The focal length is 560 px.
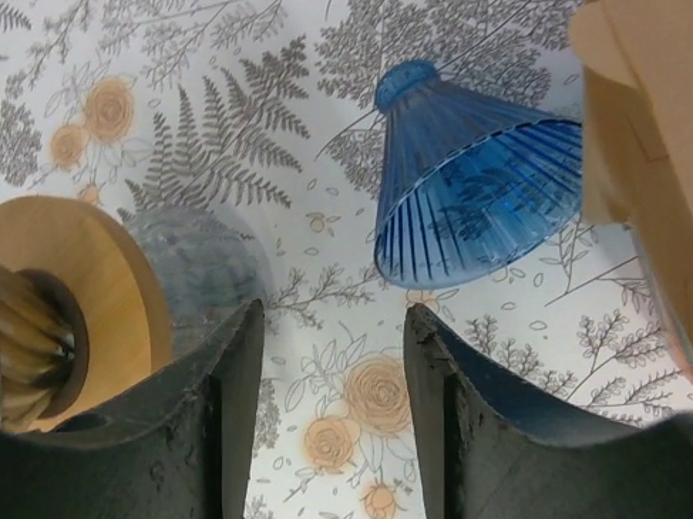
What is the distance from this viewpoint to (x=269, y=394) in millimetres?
307

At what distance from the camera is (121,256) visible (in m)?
0.204

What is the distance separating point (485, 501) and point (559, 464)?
0.028 meters

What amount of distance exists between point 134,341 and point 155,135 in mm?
168

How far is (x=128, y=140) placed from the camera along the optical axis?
337 mm

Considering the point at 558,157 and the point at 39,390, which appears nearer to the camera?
the point at 39,390

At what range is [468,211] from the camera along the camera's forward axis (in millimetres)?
260

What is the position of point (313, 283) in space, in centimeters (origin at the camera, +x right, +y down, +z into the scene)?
(-1.7, 1.3, 29.4)

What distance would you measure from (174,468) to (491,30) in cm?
24.3

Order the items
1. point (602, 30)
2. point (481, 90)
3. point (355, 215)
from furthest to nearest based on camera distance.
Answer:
point (355, 215), point (481, 90), point (602, 30)

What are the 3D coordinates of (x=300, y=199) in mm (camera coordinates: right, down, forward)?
(-24, -32, 295)

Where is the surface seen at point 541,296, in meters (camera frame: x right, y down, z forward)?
(0.088, 0.017, 0.252)

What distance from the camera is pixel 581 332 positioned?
0.246 meters

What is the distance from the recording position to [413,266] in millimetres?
243

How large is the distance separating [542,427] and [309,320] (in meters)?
0.228

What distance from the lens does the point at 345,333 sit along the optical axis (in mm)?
288

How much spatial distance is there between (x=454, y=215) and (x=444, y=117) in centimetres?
7.2

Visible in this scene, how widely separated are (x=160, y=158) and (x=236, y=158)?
0.054m

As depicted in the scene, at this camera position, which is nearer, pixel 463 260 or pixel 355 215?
pixel 463 260

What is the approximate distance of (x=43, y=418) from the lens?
21.4 cm

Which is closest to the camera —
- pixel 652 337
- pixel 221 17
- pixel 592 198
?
pixel 592 198

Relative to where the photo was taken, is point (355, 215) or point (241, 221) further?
point (241, 221)

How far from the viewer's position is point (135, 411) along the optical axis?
0.263 ft
